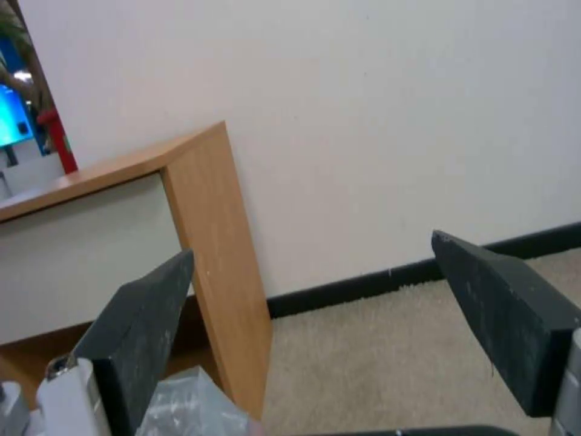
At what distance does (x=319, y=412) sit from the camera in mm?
623

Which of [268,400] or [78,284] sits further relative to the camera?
[268,400]

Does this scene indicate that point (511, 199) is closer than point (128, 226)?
No

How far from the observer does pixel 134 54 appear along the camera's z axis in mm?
704

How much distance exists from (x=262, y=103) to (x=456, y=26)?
47.6 cm

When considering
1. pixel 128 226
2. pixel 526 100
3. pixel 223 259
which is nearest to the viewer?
pixel 128 226

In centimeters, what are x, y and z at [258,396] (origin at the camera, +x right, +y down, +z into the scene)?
(-6.9, 28.1, 62.6)

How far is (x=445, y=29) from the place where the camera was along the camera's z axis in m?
0.682

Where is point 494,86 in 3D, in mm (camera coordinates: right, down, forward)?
(500, -247, 714)

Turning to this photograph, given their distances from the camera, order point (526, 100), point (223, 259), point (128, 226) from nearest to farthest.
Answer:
point (128, 226), point (223, 259), point (526, 100)

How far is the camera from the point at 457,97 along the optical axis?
72.3cm

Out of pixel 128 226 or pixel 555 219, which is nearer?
pixel 128 226

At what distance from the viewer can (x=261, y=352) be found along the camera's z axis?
2.301ft

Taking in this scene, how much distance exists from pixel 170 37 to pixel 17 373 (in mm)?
596

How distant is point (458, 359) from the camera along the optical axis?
0.646 m

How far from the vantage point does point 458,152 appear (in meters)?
0.759

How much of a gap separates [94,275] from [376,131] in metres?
0.645

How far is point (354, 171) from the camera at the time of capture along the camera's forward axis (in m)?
0.776

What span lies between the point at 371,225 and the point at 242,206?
35.5cm

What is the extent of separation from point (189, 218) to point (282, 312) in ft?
1.643

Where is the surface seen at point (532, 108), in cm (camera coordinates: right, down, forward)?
(60.4, -21.1, 72.6)

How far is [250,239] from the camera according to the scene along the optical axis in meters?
0.772

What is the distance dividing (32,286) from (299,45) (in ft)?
2.061
